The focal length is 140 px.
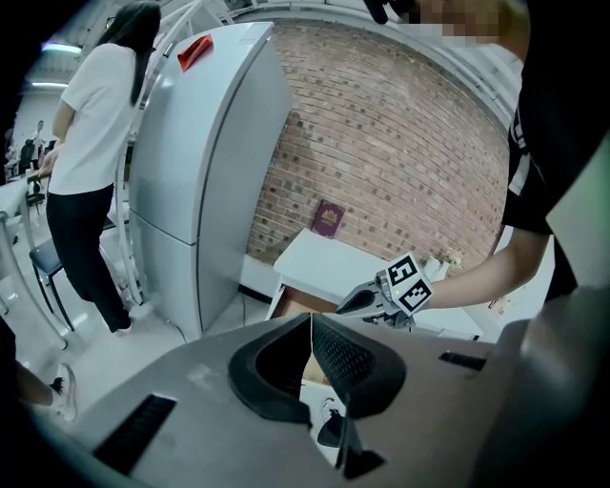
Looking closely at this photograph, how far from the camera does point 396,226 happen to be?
92.8 centimetres

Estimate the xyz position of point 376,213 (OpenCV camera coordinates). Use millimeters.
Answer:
(453, -201, 918)

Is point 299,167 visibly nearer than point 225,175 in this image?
No

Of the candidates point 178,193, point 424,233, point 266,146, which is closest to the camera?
point 178,193

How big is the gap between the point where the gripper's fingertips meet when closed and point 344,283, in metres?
0.422

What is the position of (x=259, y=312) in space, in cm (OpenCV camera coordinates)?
(-39.8, 55.7, 108.1)

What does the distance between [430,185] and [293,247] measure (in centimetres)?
103.7

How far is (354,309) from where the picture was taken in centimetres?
28.1

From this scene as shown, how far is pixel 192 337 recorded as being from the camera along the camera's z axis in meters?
0.658

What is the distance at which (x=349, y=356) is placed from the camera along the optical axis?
0.203ft

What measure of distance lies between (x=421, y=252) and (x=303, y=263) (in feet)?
3.274

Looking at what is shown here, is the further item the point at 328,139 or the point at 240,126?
the point at 328,139

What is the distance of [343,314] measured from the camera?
0.279 m

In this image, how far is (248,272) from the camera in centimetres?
112.8

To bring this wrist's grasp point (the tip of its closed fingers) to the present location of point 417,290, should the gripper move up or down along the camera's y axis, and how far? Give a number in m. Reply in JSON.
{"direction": "down", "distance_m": 0.024}

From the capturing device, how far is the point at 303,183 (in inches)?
35.69

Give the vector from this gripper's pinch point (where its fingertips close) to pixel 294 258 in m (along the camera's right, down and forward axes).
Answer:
(-0.059, 0.003, 0.421)

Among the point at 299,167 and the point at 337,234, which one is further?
the point at 337,234

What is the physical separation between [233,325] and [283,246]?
68.4 cm

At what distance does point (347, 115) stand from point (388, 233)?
0.839 metres

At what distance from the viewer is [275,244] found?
1.061 metres

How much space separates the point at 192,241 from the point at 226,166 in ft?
1.010

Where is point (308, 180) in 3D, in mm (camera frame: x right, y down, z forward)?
(-3, -411, 898)

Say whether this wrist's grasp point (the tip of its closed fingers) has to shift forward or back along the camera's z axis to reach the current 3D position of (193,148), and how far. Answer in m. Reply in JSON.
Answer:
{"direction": "forward", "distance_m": 0.217}

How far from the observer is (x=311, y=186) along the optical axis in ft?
2.980

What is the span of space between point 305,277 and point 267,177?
77.6 cm

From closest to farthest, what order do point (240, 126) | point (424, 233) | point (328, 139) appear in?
point (240, 126) < point (328, 139) < point (424, 233)
